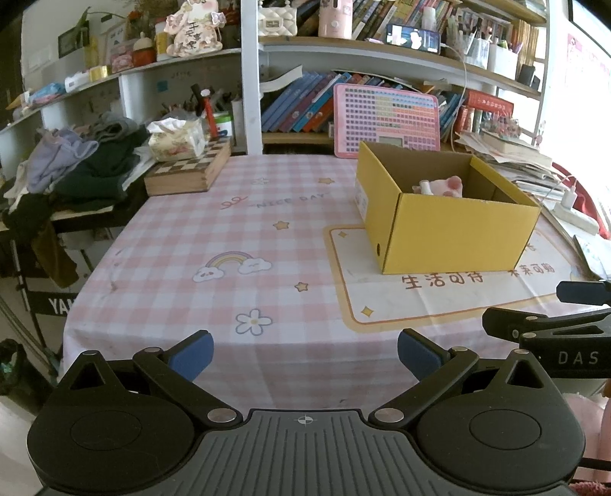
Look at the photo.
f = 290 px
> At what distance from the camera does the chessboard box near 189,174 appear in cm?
About 53.0 cm.
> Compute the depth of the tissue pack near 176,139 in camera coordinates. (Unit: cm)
About 54.4 cm.
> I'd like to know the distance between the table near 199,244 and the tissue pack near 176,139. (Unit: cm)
About 30.3 cm.
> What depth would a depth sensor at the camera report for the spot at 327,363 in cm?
About 30.0 cm.
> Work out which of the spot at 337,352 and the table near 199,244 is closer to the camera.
The spot at 337,352.
